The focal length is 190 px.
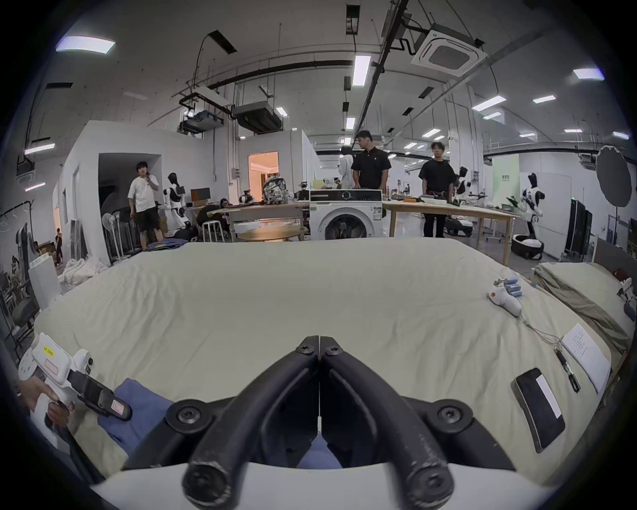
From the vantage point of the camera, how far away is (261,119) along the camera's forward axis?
4.465 m

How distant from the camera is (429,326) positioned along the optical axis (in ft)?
1.115

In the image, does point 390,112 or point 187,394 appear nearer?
point 187,394

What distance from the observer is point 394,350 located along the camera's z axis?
0.298m

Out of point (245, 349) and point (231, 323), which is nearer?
point (245, 349)

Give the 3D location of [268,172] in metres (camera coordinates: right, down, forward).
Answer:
(-1.872, -3.114, 6.495)

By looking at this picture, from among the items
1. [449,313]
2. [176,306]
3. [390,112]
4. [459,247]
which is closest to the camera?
[449,313]

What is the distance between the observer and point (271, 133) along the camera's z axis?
5.580 metres

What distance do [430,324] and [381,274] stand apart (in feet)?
0.883

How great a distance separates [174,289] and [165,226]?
16.185 feet

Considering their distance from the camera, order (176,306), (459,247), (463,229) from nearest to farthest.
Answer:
(176,306) → (459,247) → (463,229)

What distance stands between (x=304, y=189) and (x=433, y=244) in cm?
241.5

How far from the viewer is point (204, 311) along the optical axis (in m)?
0.414

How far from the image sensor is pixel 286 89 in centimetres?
534.0

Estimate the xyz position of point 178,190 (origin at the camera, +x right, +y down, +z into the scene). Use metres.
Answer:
(-2.872, -1.322, 3.039)

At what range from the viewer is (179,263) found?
0.721 m

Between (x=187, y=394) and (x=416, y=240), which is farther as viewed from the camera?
(x=416, y=240)

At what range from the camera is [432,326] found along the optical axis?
339mm

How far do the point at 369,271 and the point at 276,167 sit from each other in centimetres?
671.3

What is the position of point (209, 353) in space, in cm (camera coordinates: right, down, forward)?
(-21.0, 18.9, 29.3)

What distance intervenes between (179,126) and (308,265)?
6703 mm

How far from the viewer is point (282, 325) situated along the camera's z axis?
15.11 inches

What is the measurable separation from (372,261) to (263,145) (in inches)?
263.65
